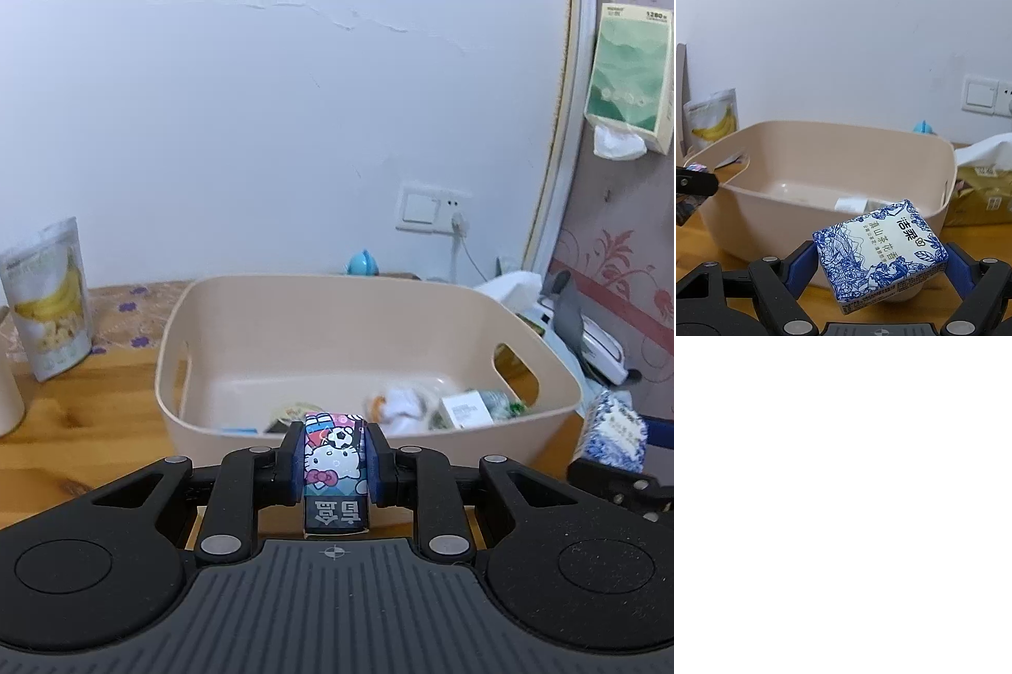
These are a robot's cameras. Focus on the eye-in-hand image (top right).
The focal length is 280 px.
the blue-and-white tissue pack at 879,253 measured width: 5.7 centimeters
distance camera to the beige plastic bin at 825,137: 40.3 centimeters
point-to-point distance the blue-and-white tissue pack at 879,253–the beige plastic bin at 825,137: 30.5 centimeters
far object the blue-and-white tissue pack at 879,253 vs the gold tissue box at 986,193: the gold tissue box
